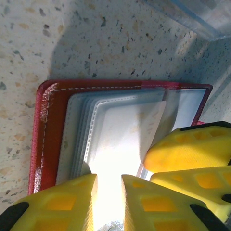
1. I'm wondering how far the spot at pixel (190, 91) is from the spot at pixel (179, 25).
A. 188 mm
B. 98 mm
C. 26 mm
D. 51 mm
D. 51 mm
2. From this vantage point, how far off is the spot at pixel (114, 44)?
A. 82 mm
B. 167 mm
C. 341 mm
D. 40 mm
A. 82 mm
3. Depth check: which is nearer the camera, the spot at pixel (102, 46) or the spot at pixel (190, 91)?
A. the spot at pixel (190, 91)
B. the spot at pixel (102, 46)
B. the spot at pixel (102, 46)
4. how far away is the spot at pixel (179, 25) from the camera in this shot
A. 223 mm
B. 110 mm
B. 110 mm
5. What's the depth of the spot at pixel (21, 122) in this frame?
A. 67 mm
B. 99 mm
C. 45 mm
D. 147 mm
A. 67 mm
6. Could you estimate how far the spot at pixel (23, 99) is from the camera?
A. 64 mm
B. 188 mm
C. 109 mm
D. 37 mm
A. 64 mm
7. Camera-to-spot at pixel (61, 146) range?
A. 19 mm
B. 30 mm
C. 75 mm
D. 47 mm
C. 75 mm
